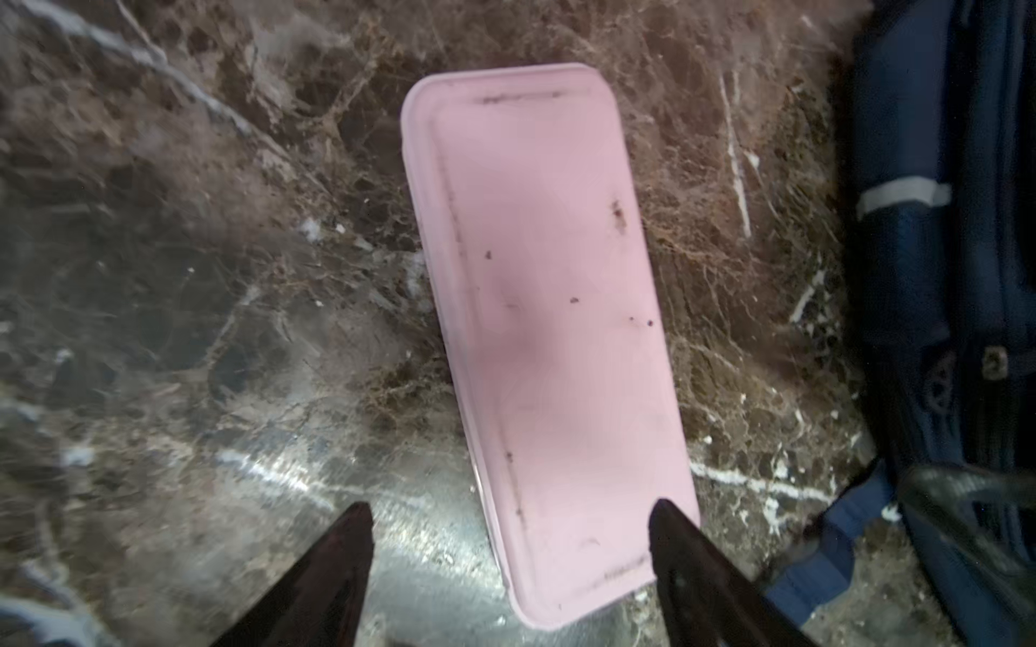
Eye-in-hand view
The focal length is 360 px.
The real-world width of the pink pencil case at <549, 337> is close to 89 mm.
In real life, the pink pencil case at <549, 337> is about 199 mm long.
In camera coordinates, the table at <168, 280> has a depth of 131 mm.
